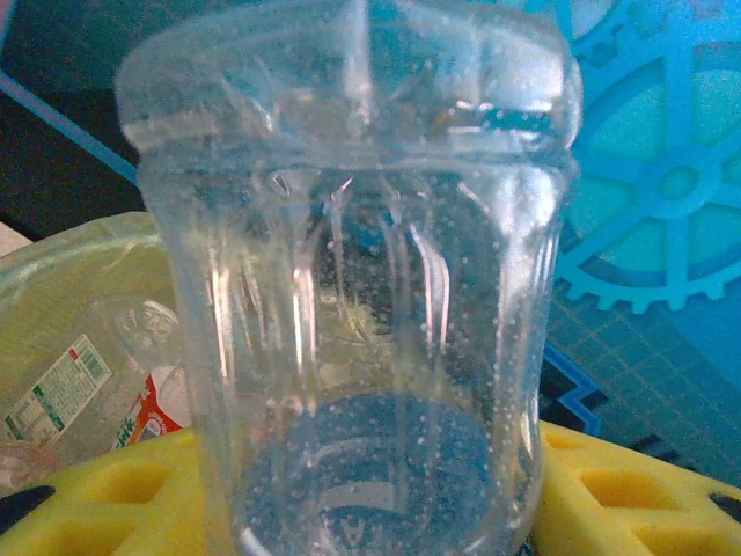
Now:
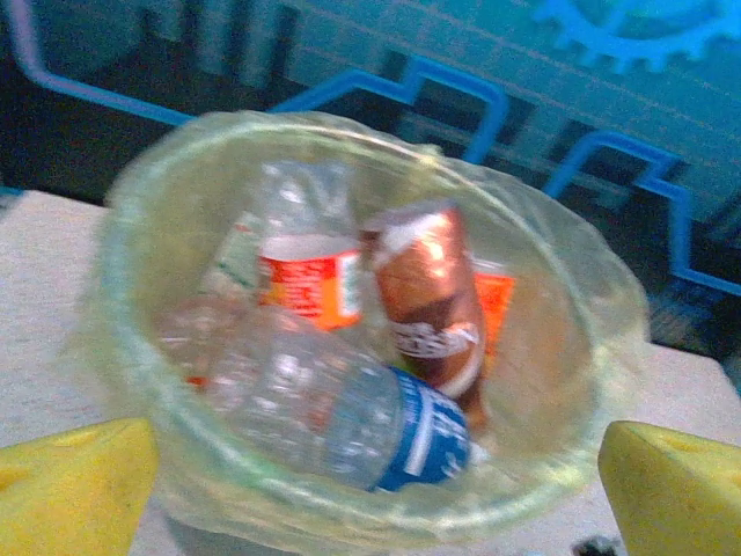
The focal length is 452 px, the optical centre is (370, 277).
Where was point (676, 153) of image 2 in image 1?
[601, 385]
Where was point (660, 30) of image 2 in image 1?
[615, 278]
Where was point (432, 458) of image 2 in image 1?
out of view
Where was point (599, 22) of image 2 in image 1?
[567, 250]
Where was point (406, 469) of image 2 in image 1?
out of view
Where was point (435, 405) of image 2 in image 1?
out of view
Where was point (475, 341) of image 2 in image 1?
out of view
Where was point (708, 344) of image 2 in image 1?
out of view
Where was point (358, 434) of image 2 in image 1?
out of view
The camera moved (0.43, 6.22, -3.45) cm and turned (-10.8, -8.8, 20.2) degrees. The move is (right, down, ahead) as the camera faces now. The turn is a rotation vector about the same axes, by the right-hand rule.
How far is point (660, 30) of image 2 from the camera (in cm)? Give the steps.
Match in image 1: (615, 278)
Lens distortion: small
Corrected for the turn = (615, 278) rotated by (10.8, 8.8, -20.2) degrees = (691, 78)
Shift in y = 78 - 30 = 48 px
Pixels from centre = 78 - 277 = -199 px
Depth = (focal length * move down - pixels from centre * move ahead) / shift = (452 * 6.22 - (-199) * (-3.45)) / 48 = (2811.44 - 686.55) / 48 = 2124.89 / 48 = 44.3 cm
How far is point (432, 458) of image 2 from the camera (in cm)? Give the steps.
Match in image 1: out of view, so can't triangulate
Depth: about 20.5 cm
